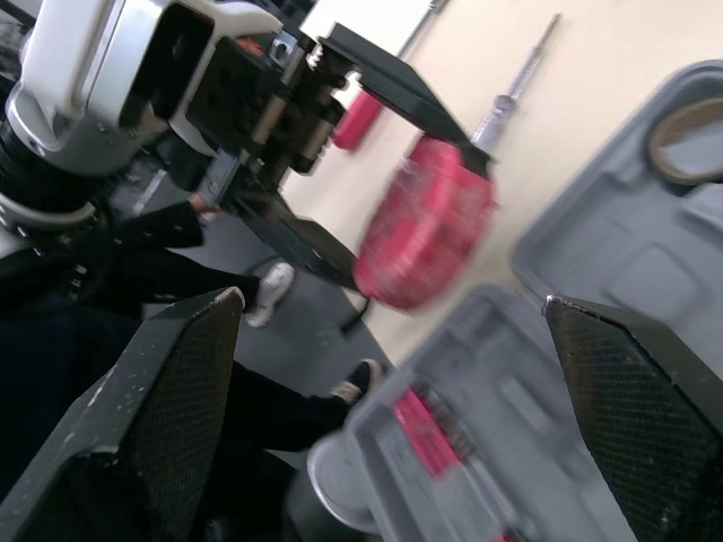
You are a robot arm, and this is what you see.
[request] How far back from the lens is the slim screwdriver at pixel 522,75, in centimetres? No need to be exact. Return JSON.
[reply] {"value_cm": 28}
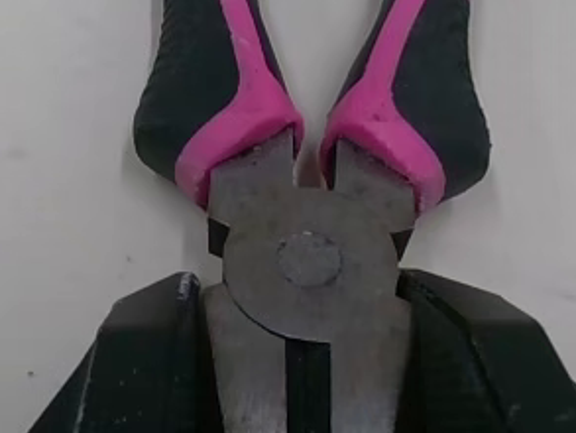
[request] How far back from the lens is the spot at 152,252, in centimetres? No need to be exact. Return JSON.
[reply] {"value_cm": 11}
